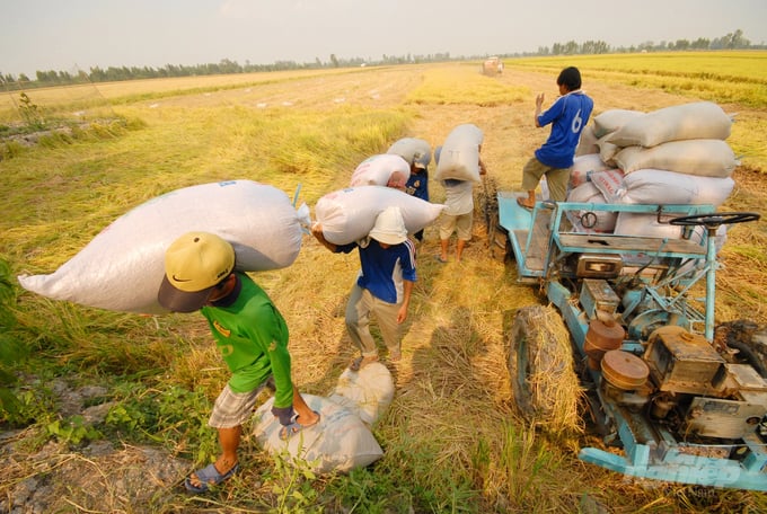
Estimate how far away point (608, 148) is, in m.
3.607
